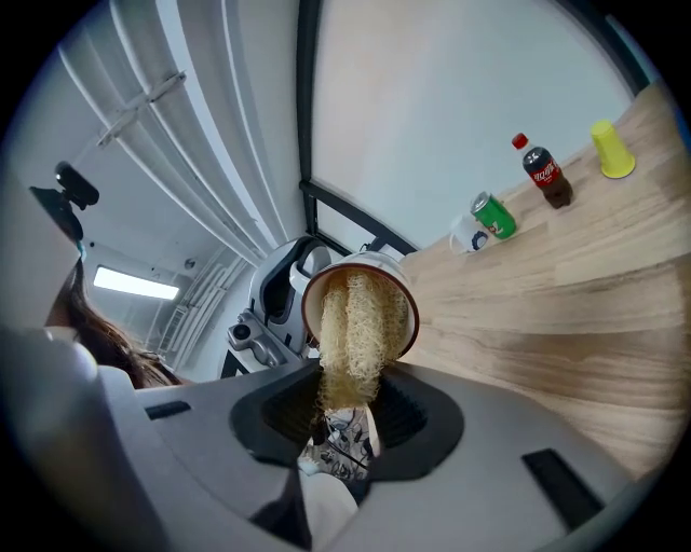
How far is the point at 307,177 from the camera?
1.267 meters

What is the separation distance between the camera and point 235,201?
104.0 cm

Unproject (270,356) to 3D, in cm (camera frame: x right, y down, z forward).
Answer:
(-8.5, 8.6, 16.1)

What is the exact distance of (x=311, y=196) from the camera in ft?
4.676

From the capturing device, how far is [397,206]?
1.080m

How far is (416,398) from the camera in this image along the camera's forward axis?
0.197 ft

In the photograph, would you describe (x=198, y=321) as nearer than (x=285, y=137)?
No

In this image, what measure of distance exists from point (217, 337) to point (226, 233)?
7.585ft

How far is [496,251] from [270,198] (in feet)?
5.009

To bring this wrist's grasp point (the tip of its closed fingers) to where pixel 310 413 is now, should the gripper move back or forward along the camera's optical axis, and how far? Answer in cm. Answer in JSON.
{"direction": "back", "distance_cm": 2.3}

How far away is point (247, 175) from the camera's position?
0.936 meters

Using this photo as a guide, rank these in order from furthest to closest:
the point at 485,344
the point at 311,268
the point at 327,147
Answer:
the point at 327,147
the point at 485,344
the point at 311,268

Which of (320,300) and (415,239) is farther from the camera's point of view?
(415,239)

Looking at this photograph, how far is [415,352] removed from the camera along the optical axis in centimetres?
39.1

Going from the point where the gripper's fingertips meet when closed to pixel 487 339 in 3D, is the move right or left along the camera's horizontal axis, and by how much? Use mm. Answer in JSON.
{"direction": "right", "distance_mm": 253}

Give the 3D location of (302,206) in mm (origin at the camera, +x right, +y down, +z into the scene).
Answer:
(-484, -787, 1670)

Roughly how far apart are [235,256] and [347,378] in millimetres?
3134

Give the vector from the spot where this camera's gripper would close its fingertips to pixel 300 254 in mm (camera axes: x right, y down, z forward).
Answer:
(-33, -73, 32)

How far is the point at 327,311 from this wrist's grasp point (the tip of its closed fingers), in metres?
0.031

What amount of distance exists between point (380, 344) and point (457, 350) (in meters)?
0.284

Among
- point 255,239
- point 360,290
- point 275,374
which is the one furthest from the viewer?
point 255,239

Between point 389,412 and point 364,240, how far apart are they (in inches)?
67.46

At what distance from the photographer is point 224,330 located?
2435 mm

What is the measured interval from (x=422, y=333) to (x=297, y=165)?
1398 mm

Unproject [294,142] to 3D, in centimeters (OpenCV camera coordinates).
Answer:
(-36.2, -92.7, 89.9)

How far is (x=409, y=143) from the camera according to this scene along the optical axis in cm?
65.4

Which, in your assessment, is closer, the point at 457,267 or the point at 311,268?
the point at 311,268
